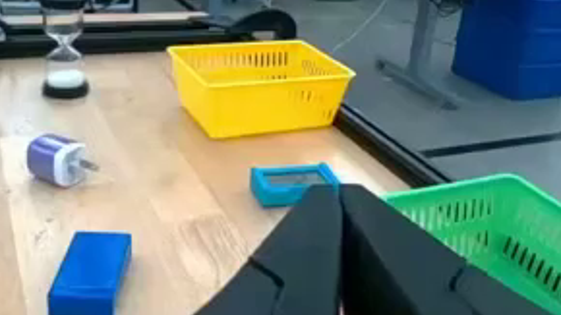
The breadth of the yellow basket at column 256, row 87 is about 15.7 cm.
The estimated depth of the blue block at column 88, row 281 from the camera is 34.4 cm.
